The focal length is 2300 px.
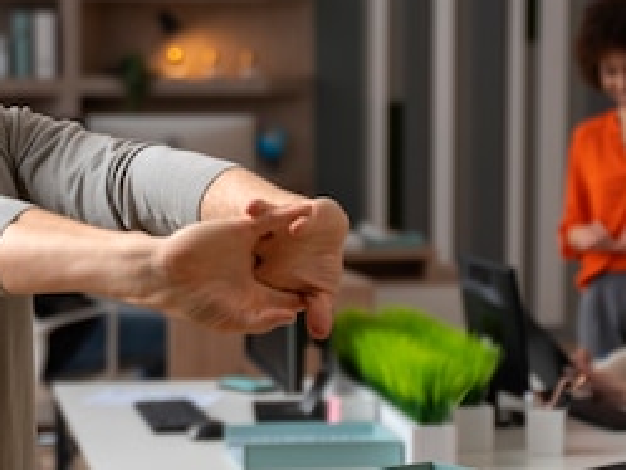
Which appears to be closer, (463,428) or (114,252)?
(114,252)

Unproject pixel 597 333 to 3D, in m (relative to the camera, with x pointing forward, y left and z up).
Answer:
(6.42, -0.79, -0.27)

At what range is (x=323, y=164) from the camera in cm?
1198

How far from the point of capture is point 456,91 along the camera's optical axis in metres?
12.0

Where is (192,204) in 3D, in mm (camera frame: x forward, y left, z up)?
(2412, 127, 32)

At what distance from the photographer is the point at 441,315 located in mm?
8744

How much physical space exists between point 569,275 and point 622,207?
5.66 meters

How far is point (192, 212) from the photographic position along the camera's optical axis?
241 cm

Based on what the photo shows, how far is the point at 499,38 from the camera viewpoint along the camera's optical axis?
12.0m

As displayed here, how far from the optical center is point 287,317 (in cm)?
200

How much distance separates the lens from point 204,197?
239 cm

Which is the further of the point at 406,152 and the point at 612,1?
the point at 406,152

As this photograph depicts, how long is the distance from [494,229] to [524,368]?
7127mm

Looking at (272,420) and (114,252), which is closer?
(114,252)

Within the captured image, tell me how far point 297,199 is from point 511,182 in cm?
990

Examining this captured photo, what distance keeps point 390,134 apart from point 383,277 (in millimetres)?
2805

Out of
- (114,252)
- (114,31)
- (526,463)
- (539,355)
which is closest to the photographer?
(114,252)

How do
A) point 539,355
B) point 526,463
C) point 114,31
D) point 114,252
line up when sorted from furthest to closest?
point 114,31, point 539,355, point 526,463, point 114,252

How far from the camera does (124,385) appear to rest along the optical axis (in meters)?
5.59

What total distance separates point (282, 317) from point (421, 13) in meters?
10.0

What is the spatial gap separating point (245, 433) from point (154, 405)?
0.54 m

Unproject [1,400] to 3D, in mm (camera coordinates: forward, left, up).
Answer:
(2534, 345, -184)

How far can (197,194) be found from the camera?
2407 mm
